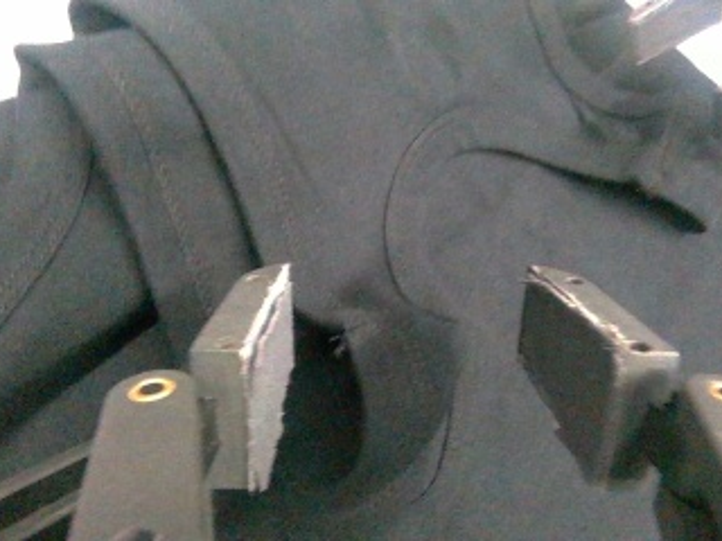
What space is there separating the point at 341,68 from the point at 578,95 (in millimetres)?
124

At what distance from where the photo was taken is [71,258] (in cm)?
12.9

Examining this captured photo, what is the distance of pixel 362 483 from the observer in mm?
133

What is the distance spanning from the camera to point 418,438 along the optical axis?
0.466ft

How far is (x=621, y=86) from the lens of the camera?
0.24 metres

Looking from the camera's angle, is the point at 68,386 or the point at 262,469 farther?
the point at 68,386

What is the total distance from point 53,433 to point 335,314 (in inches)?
2.92

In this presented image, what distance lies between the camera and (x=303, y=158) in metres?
0.16

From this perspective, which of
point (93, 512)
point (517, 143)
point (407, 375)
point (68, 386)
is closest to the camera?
point (93, 512)

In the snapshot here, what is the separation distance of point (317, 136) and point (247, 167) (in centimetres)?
3.2

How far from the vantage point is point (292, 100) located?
0.518ft

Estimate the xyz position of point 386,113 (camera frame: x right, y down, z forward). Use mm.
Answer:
(10, -58, 182)

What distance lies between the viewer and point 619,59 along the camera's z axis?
0.24 metres

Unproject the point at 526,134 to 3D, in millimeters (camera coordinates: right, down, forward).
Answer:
(71, -59, 209)

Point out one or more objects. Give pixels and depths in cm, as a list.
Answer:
- sleeve hem [145, 170]: 12.9 cm
- collar [418, 204]: 17.7 cm

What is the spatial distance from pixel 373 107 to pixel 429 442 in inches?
4.61

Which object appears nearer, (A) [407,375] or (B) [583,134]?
(A) [407,375]

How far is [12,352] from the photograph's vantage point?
118 millimetres
